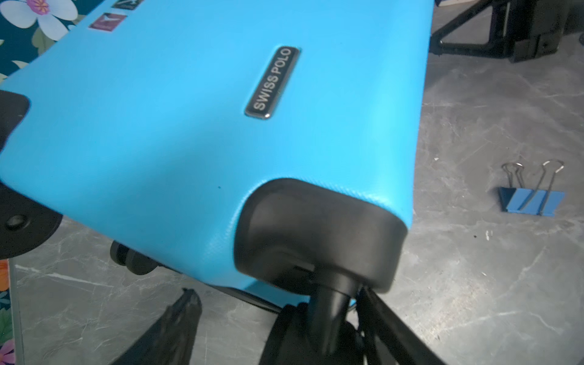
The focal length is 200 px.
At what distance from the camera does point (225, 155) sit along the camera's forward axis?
0.310ft

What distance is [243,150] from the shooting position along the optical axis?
0.094 meters

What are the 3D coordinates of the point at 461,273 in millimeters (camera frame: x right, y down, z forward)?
(228, 105, 256)

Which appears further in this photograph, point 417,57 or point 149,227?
point 417,57

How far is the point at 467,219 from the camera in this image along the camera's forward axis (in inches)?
10.91

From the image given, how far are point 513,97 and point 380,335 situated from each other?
47.0 centimetres

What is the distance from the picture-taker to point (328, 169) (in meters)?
0.081

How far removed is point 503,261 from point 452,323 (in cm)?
10.0

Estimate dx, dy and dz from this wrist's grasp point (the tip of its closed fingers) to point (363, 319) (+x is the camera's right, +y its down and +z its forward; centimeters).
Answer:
(3.7, 0.5, -0.5)

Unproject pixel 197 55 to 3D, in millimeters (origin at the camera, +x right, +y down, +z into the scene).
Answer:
(-54, -79, 133)

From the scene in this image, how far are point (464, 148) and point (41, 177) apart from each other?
1.530 ft

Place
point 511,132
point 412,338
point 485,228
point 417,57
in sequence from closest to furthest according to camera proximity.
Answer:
point 412,338
point 417,57
point 485,228
point 511,132

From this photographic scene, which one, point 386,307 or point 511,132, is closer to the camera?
point 386,307

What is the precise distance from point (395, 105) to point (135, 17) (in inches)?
8.00

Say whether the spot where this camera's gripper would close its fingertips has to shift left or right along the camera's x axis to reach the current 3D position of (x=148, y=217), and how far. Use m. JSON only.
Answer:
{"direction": "left", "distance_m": 0.059}

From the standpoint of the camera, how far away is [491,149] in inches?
12.10

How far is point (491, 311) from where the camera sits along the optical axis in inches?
9.40

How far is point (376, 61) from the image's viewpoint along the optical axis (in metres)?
0.106

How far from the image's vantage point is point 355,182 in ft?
0.252

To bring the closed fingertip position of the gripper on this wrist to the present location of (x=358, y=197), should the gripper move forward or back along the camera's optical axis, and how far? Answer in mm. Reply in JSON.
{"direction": "back", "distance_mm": 19}

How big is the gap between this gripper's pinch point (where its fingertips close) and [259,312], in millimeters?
211

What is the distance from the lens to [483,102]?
1.107 ft

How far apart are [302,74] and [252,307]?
27.3 cm

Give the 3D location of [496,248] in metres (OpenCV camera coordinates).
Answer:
(0.277, 0.077, 0.261)

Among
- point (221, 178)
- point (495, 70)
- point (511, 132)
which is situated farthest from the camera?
point (495, 70)

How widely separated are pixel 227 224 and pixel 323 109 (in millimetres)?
66

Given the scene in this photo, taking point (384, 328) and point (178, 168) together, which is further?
point (178, 168)
